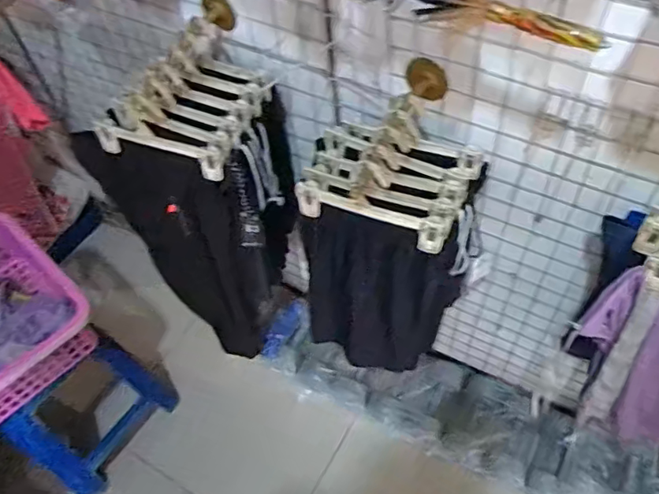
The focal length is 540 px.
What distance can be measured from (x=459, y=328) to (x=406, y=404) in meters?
0.270

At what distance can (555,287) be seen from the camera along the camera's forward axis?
105.5 centimetres

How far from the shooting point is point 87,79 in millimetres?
1439

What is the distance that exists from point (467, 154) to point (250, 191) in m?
0.414

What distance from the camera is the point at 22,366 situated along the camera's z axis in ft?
3.500

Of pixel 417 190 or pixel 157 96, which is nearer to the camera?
pixel 417 190

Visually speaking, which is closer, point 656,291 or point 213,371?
point 656,291

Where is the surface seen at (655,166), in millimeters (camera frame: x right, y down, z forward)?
(469, -115, 723)

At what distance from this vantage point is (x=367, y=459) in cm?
143.1

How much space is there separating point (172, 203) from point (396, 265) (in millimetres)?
475

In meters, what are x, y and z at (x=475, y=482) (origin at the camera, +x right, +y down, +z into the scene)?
(0.366, 0.579, 1.334)

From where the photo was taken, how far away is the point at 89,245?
2.096 metres

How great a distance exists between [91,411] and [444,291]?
1.094m

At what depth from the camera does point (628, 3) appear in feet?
1.937

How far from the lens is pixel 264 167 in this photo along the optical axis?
103.1cm

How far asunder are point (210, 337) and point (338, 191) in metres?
0.901

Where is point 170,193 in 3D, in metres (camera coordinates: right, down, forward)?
(-0.307, -0.108, 1.079)

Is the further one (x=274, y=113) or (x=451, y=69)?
(x=274, y=113)

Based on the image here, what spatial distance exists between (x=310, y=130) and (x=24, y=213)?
113.2 centimetres

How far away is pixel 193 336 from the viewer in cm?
164.2

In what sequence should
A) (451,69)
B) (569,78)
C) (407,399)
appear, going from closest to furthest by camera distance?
(569,78), (451,69), (407,399)

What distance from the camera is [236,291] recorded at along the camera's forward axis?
1.280m

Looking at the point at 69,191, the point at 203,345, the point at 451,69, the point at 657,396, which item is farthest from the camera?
the point at 69,191
